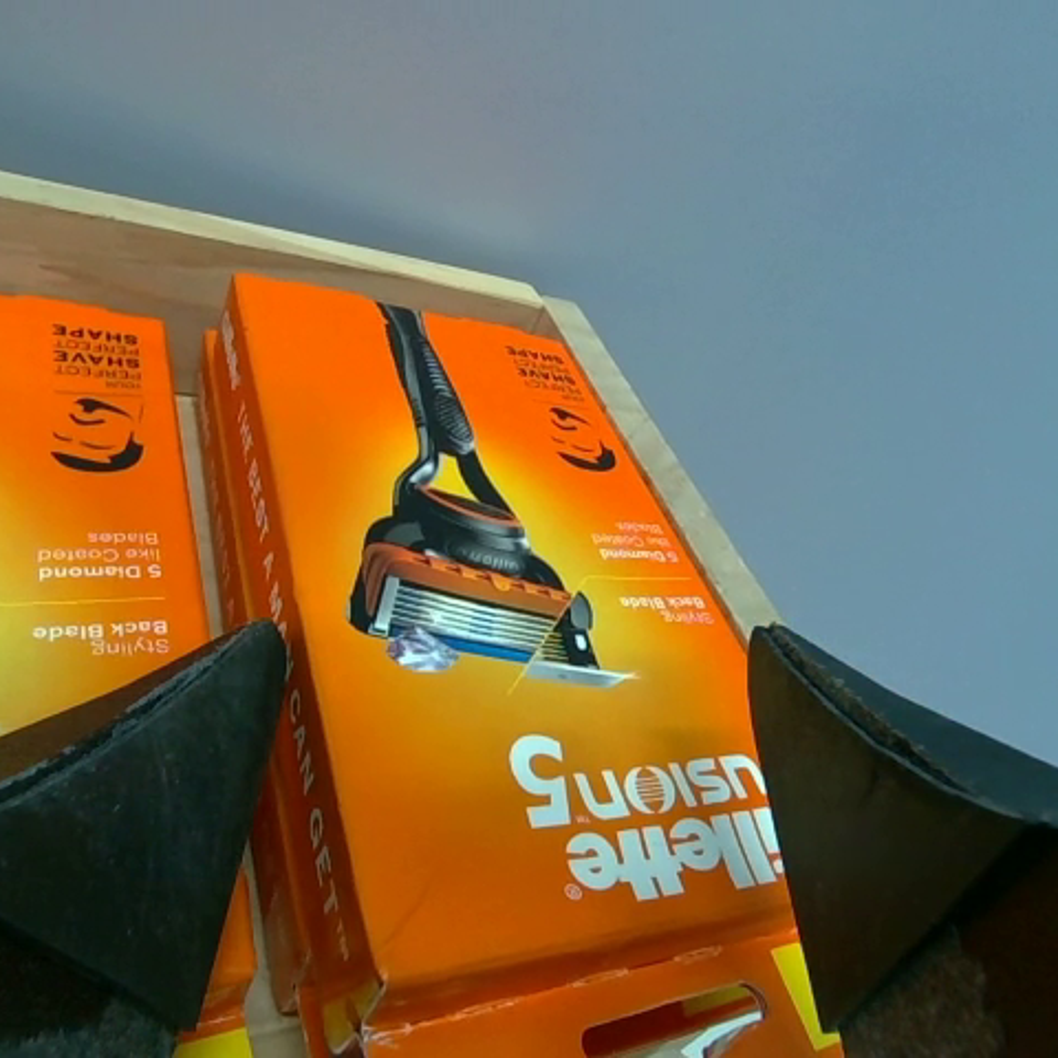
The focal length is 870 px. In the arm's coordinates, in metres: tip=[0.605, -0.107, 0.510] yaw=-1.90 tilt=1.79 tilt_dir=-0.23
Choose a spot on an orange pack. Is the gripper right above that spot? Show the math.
Orange pack: pixel (536, 860)
Where the gripper would land: (491, 689)
Gap right in the image ≈ 0.010 m
Gap up in the image ≈ -0.032 m
Image right, in the arm's axes = (cos(yaw), sin(yaw)) = (cos(-1.90), sin(-1.90)) = (-0.323, -0.946)
Image up, in the arm's axes = (-sin(yaw), cos(yaw)) = (0.946, -0.323)
Move = gap right * image right + gap up * image up = 0.010 * (-0.323, -0.946) + (-0.032) * (0.946, -0.323) = (-0.034, 0.001) m
Goal = tip + move = (0.605, -0.107) + (-0.034, 0.001) = (0.571, -0.106) m
Length of the move = sqrt((-0.034)^2 + 0.001^2) = 0.034 m
Lined up (within 0.02 m)? 0.034 >= 0.02, so no
